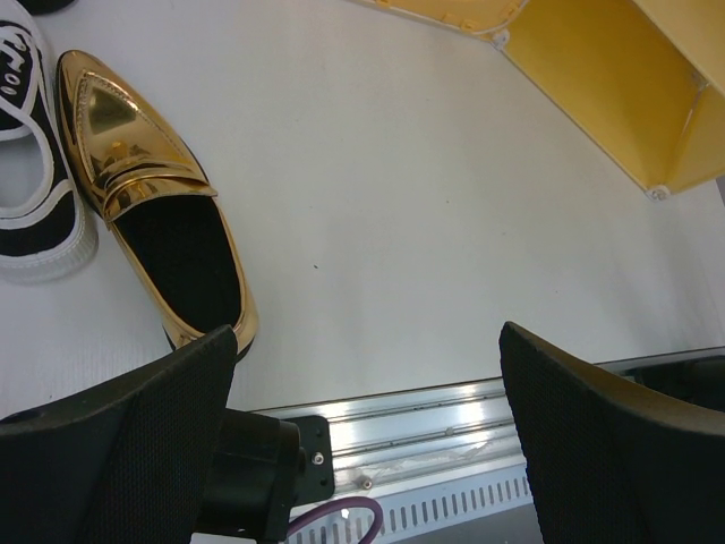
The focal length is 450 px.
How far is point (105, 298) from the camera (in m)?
0.365
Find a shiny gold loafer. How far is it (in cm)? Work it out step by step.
Pixel: (142, 180)
Edges: (110, 229), (204, 174)
Span in the image = √((204 - 110)² + (229 - 174)²) = 109 px
Actual span ≈ 8.2 cm
Depth = focal length · actual span / span in the image = 450 · 8.2 / 109 = 33.9 cm
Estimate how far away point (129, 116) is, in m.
0.362
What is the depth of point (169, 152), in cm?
35.7
